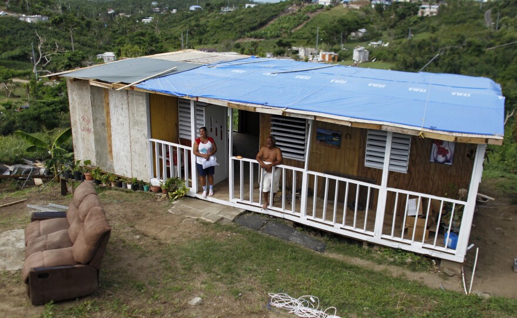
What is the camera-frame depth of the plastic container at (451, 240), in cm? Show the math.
Opposite edges: (451, 231), (451, 249)
True size parallel to the image plane ≈ 28.7 cm
Size in the image = 249 - 231 = 18 px
Focal length ≈ 420 px
Depth = focal length * true size / size in the image = 420 * 28.7 / 18 = 669.7 cm
